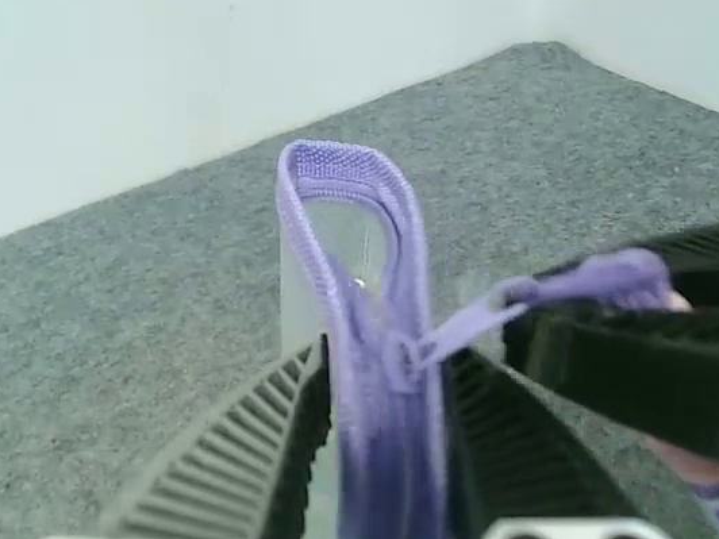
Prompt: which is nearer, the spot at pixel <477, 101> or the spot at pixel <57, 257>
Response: The spot at pixel <57, 257>, it seems.

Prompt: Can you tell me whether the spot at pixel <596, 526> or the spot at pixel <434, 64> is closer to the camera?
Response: The spot at pixel <596, 526> is nearer the lens.

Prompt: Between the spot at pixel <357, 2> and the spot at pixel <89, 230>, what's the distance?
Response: The distance is about 0.311 metres.

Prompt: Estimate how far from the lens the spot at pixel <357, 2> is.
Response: I'd estimate 0.561 metres.

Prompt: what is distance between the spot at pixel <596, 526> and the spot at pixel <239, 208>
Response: Around 0.460 metres.

